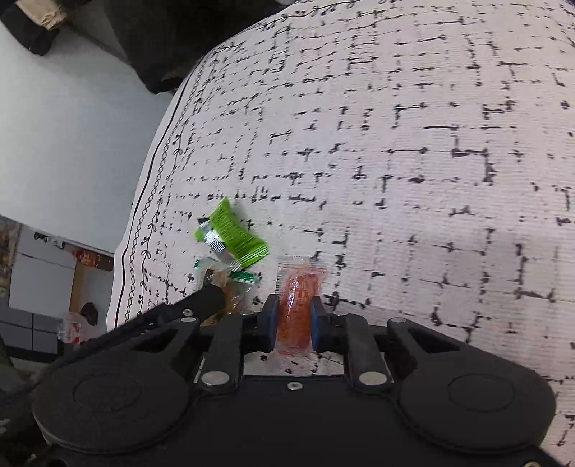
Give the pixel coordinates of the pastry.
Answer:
(230, 283)

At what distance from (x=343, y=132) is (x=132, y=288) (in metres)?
0.330

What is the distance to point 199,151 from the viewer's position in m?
0.289

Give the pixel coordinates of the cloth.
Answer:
(395, 143)

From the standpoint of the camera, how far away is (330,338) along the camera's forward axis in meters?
0.093

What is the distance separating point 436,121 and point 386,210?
0.071m

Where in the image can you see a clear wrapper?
(296, 298)

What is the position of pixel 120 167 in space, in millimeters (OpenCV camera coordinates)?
(-857, -340, 1093)

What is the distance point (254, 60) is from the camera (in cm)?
27.9

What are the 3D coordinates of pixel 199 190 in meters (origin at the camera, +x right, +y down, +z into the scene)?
(-0.100, -0.049, 0.268)

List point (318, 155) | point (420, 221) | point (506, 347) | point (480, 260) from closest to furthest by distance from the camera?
point (506, 347) < point (480, 260) < point (420, 221) < point (318, 155)

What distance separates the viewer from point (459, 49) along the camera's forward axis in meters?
0.142

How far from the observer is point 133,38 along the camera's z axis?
30.2 centimetres

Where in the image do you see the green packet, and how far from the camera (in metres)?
[233, 233], 0.198 metres

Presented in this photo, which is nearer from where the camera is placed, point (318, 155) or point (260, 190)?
point (318, 155)

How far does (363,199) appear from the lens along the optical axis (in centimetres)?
16.6

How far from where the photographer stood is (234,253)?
0.199 meters

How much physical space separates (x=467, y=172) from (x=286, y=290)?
0.126 meters

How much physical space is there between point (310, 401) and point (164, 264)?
278mm

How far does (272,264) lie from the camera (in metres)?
0.196

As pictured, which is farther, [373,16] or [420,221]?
[373,16]
